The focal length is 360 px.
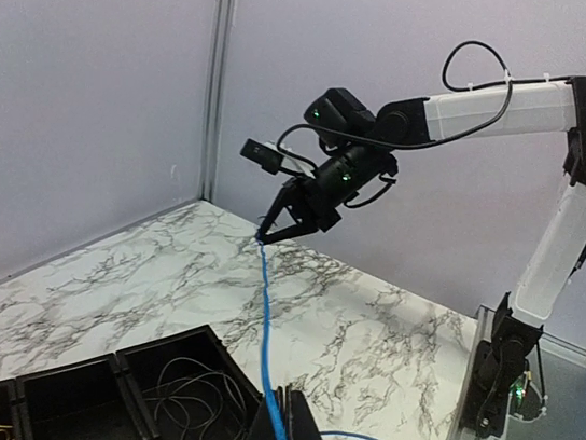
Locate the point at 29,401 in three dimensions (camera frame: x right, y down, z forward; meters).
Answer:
(-0.269, 0.188, 0.273)

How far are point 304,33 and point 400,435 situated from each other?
727 millimetres

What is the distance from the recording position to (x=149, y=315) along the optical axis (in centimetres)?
52.0

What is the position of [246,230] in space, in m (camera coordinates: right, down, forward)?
(-0.104, 0.023, 0.807)

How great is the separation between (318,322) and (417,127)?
34.0 centimetres

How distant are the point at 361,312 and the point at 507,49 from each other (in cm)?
52.3

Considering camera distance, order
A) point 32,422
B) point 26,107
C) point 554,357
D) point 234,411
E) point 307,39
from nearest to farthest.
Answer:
point 32,422 < point 234,411 < point 26,107 < point 554,357 < point 307,39

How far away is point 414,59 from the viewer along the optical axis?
23.46 inches

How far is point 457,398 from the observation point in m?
0.451

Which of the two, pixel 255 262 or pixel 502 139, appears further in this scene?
pixel 255 262

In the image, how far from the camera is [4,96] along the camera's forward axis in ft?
1.403

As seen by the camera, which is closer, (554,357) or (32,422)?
(32,422)

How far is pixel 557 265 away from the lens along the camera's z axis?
0.355m

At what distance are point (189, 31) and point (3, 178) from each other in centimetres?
49.1

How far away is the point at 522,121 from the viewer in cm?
33.0

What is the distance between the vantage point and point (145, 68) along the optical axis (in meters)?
0.654

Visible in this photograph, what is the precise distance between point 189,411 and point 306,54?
0.671 m

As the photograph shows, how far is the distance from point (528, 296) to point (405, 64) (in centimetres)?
44.9

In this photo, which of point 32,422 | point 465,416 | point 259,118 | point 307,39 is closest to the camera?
point 32,422

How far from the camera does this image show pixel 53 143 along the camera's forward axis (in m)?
0.540

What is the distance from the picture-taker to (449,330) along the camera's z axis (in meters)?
0.586

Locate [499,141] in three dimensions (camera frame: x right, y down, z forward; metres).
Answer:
(0.365, -0.136, 0.564)

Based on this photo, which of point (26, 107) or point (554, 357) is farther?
point (554, 357)
